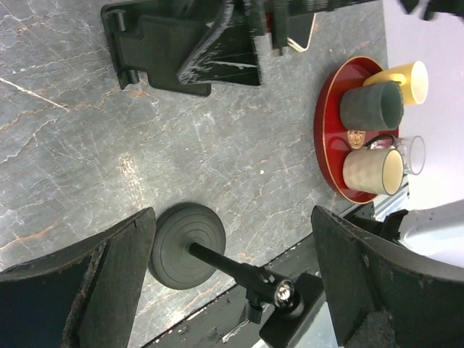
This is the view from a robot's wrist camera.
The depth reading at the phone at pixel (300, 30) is 47cm.
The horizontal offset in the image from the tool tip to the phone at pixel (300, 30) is 11cm right.
